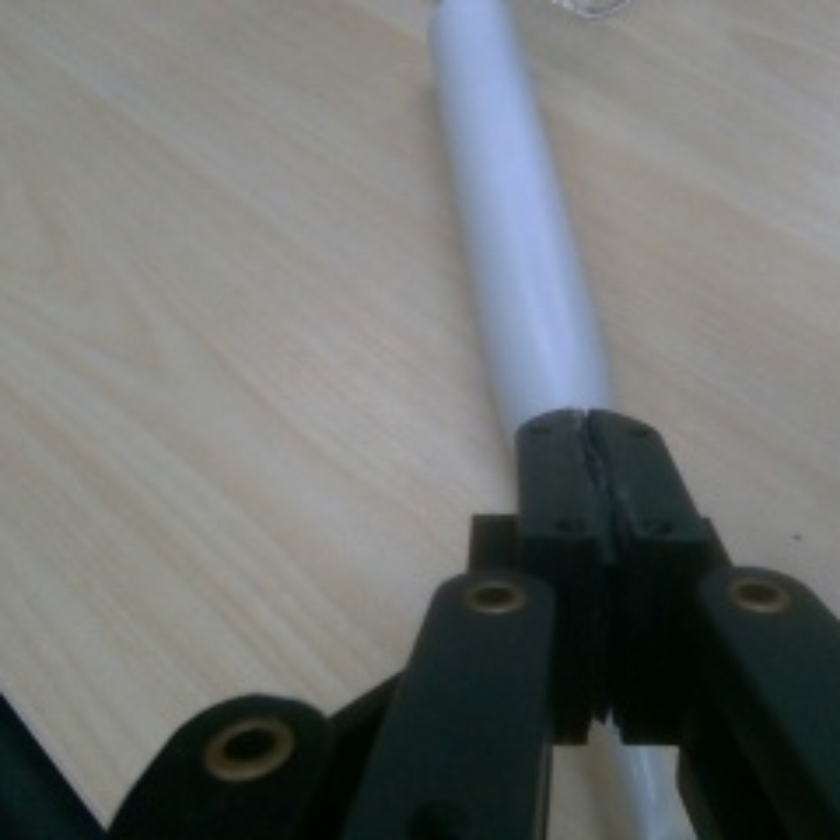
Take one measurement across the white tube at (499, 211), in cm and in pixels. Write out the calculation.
Actual size ≈ 2.2 cm
Edges: (463, 220), (558, 198)
Size in pixels = √((558 - 463)² + (220 - 198)²) = 98 px
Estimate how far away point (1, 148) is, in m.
0.214
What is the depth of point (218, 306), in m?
0.184
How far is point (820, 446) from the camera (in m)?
0.162
